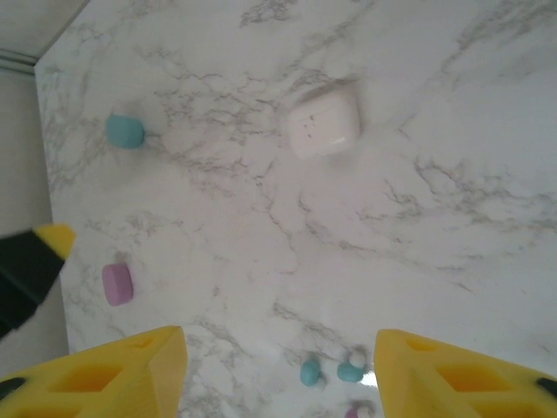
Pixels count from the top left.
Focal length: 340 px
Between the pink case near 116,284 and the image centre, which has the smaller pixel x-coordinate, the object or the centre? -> The object
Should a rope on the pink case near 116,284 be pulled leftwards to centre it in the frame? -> No
